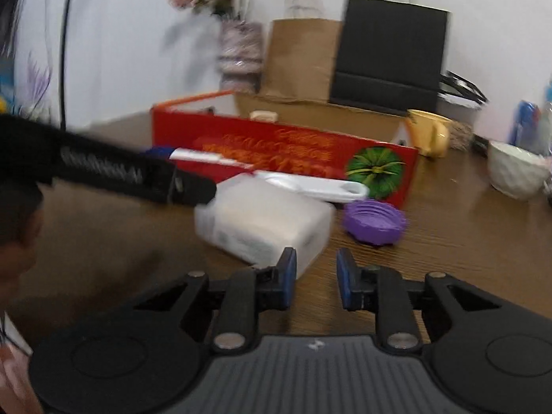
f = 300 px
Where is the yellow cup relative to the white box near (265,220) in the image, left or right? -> right
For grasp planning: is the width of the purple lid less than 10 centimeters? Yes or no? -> yes
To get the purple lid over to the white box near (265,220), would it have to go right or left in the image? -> left
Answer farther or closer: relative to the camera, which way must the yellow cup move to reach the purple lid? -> closer
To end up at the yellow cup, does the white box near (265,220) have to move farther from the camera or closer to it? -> farther
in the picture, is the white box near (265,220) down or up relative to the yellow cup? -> down
